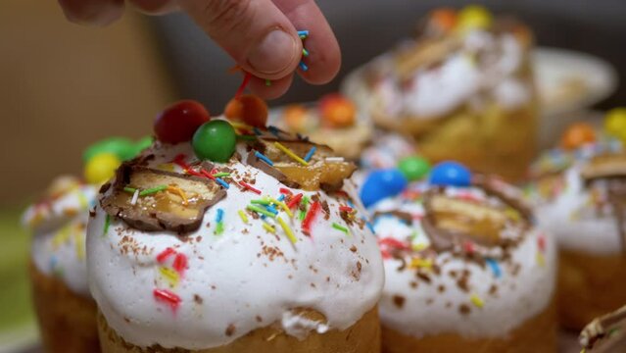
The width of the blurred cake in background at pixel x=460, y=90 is 6.9 cm.
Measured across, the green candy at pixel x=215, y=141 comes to 1.1 cm.
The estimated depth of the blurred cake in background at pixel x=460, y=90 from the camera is 49.9 cm.
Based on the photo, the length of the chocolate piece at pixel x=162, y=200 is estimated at 2.8 cm.
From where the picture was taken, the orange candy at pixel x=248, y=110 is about 31.8 cm away.
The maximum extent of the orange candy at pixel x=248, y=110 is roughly 1.0 cm.
